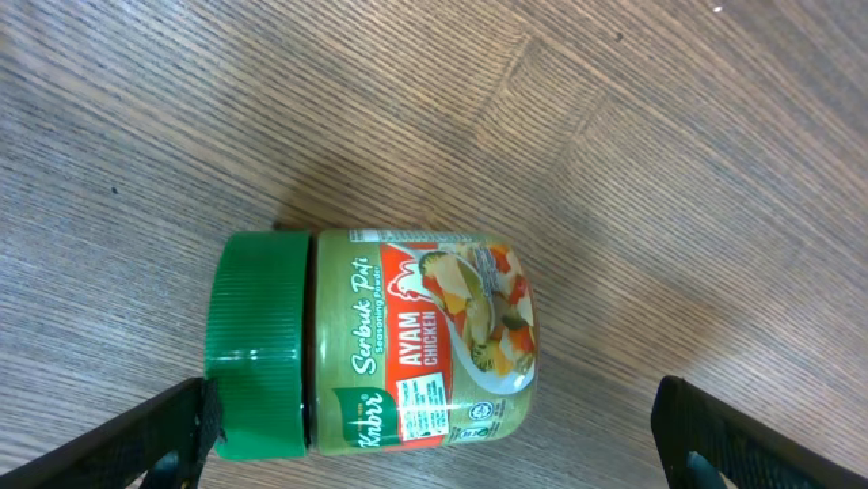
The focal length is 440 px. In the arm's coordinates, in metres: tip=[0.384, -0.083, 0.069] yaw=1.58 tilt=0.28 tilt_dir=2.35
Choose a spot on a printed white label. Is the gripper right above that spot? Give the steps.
Printed white label: pixel (423, 389)
Spot straight below the gripper: (415, 356)
Offset right in the picture ≈ 0.002 m
Offset up in the picture ≈ -0.009 m
Picture right, in the arm's axes = (cos(yaw), sin(yaw)) = (cos(1.58), sin(1.58)) = (-0.009, 1.000)
Picture up, in the arm's axes = (-sin(yaw), cos(yaw)) = (-1.000, -0.009)
Move = offset right × picture right + offset up × picture up = 0.002 × (-0.009, 1.000) + (-0.009) × (-1.000, -0.009) = (0.009, 0.002) m
Goal = tip + move = (0.384, -0.083) + (0.009, 0.002) = (0.393, -0.081) m
Distance to move = √(0.009² + 0.002²) = 0.009 m
Lined up (within 0.02 m)? 0.009 < 0.02, so yes
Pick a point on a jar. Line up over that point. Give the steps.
Jar: pixel (372, 338)
Spot straight below the gripper: (415, 356)
Offset right in the picture ≈ -0.011 m
Offset up in the picture ≈ 0.005 m
Picture right, in the arm's axes = (cos(yaw), sin(yaw)) = (cos(1.58), sin(1.58)) = (-0.009, 1.000)
Picture up, in the arm's axes = (-sin(yaw), cos(yaw)) = (-1.000, -0.009)
Move = offset right × picture right + offset up × picture up = -0.011 × (-0.009, 1.000) + 0.005 × (-1.000, -0.009) = (-0.005, -0.011) m
Goal = tip + move = (0.384, -0.083) + (-0.005, -0.011) = (0.379, -0.094) m
Distance to move = √((-0.005)² + (-0.011)²) = 0.012 m
Lined up before moving (within 0.02 m)? 0.012 < 0.02, so yes
